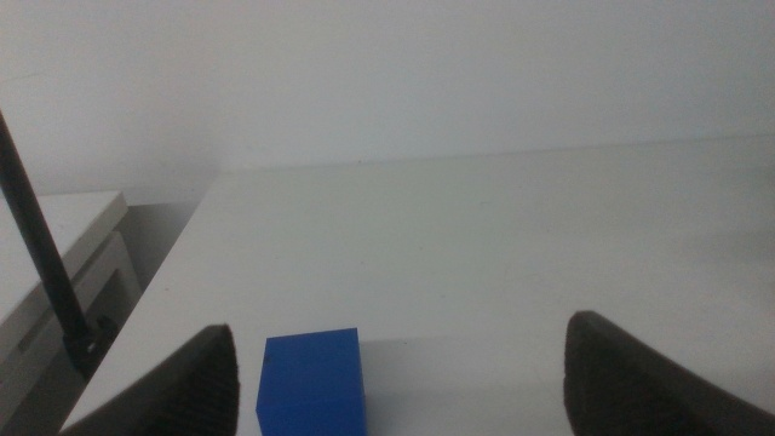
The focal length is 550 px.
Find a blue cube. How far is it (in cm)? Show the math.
Location: (311, 382)
Opposite edges: (258, 389), (363, 381)
Apparent span = √((363 − 258)² + (389 − 381)²) = 105 px
Real span ≈ 5.3 cm
Depth = focal length × real span / apparent span = 550 × 5.3 / 105 = 27.8 cm
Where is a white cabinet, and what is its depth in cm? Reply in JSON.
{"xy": [87, 228], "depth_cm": 55.9}
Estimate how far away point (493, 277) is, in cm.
43.5
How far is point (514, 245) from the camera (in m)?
0.476
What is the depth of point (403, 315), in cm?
40.2
